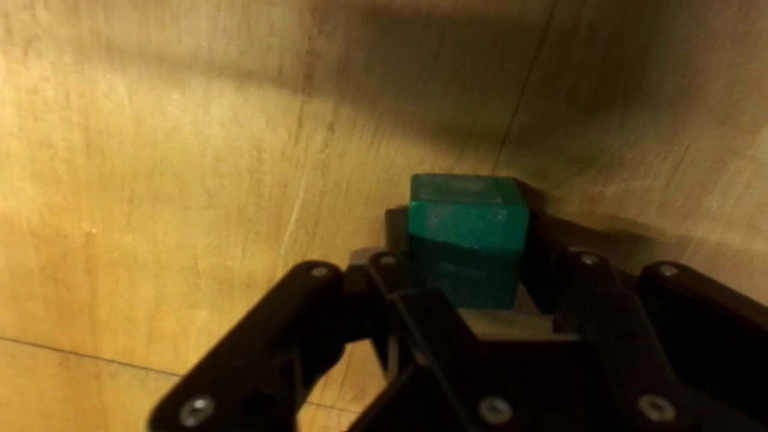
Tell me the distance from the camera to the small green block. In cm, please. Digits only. 14.1
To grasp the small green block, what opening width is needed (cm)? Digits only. 3.7
